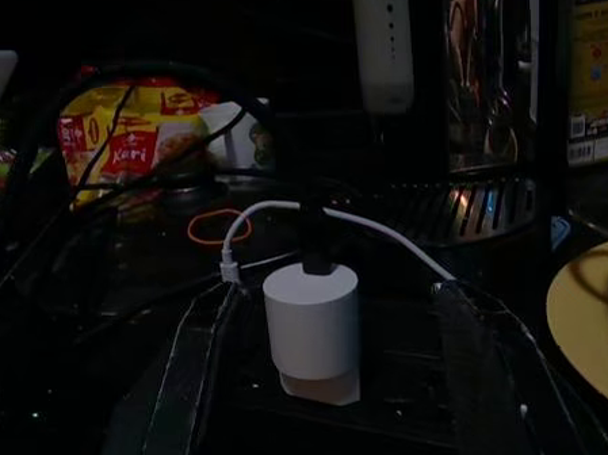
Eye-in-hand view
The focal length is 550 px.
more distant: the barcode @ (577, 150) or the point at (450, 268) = the barcode @ (577, 150)
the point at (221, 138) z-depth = 55.0 cm
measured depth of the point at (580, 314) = 24.3 cm
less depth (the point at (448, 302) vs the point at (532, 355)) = the point at (532, 355)
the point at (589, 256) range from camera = 29.1 cm
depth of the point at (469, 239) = 31.9 cm
